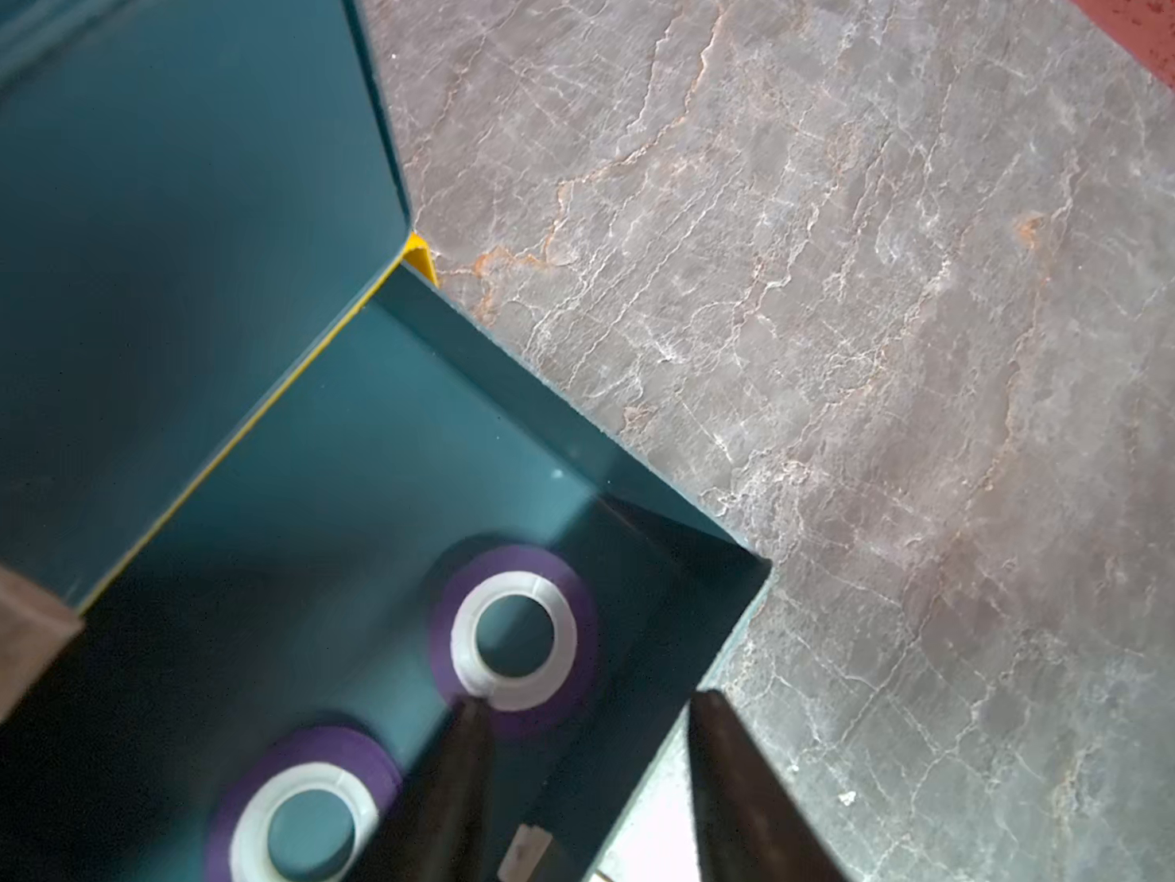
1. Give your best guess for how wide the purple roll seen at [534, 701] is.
Roughly 56 millimeters.
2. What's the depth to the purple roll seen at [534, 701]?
Roughly 176 millimeters.
